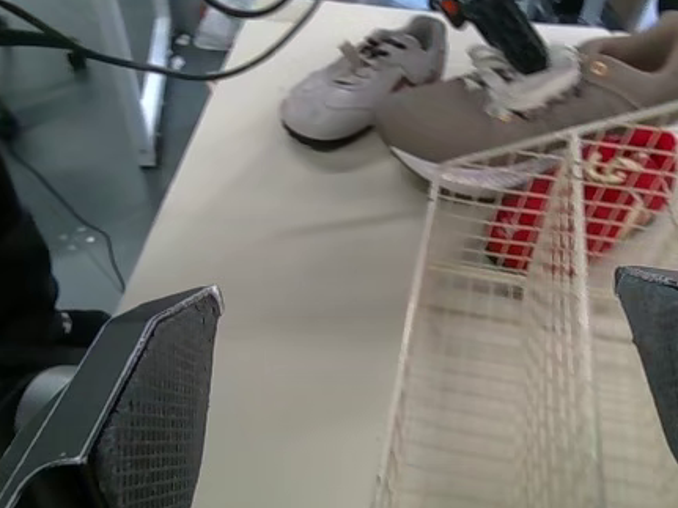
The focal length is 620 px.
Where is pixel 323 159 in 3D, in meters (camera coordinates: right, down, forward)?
(-0.012, -0.075, 0.491)

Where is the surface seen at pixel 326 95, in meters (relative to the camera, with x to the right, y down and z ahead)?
(-0.010, -0.124, 0.485)

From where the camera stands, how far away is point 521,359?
37.8 centimetres

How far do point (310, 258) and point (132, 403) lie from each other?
13.89 inches

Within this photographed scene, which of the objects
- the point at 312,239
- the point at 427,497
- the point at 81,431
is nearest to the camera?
the point at 81,431

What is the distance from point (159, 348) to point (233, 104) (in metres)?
0.480

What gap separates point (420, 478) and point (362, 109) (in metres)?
0.281

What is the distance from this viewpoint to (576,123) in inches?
16.01

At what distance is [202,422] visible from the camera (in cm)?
9.6

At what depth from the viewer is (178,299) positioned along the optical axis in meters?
0.094

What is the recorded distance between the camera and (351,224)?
445 mm

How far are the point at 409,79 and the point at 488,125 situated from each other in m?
0.105

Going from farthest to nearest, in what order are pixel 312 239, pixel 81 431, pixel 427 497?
pixel 312 239
pixel 427 497
pixel 81 431

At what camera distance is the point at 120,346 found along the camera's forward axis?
74mm

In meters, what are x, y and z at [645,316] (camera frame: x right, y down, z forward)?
(0.047, 0.009, 0.090)

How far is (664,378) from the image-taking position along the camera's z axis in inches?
3.34

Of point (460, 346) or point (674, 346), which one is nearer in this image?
point (674, 346)

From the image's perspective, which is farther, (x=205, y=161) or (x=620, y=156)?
(x=205, y=161)

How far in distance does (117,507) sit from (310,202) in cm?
39.9

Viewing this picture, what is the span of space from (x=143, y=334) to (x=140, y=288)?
1.119ft

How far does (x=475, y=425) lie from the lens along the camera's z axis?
0.345 meters

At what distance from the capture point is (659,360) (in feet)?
0.282
